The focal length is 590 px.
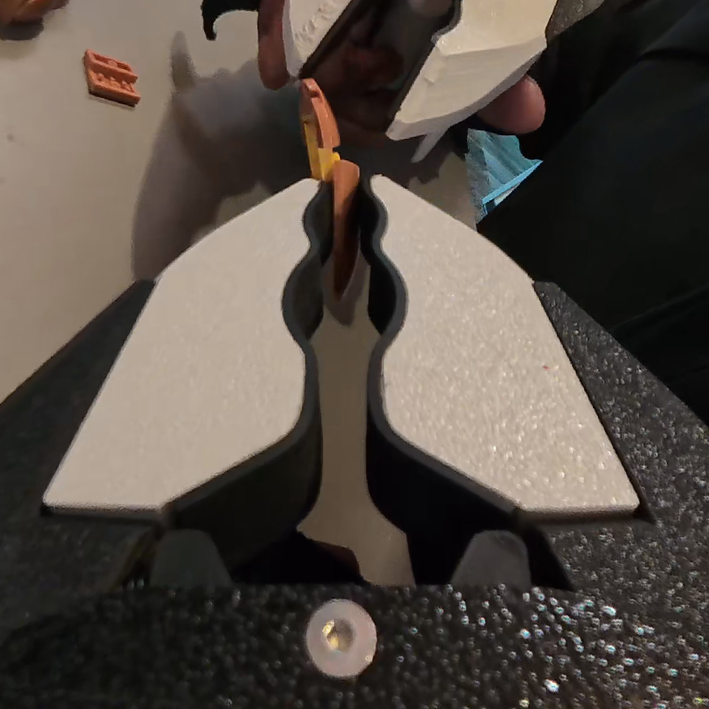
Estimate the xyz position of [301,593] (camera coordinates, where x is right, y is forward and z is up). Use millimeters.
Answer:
(-5, 58, -20)

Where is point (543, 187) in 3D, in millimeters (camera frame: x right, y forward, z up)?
(109, 328, 99)

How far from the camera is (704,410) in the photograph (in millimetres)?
238

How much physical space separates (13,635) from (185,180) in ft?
0.528

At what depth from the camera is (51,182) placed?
156 millimetres

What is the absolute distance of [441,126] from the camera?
13.7 cm

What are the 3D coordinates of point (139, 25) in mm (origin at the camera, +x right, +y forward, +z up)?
(-82, 204, 127)

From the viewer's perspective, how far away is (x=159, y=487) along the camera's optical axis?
0.225 ft

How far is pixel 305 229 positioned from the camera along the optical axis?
105 mm

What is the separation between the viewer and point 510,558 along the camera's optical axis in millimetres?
63

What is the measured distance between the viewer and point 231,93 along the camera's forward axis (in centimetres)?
22.9

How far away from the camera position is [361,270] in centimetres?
24.8

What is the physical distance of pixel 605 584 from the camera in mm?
62
